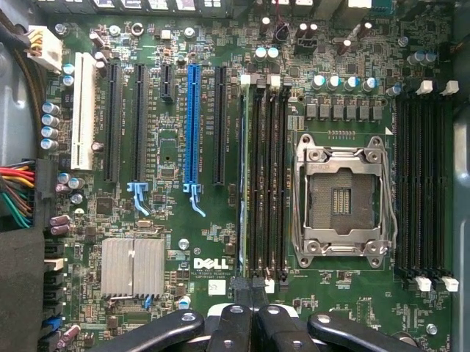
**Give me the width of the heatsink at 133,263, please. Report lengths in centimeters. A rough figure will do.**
Just about 4 cm.

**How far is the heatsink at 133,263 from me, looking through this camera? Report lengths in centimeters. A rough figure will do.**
That's 21 cm.

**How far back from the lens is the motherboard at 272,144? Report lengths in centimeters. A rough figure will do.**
Roughly 22 cm from the viewpoint.

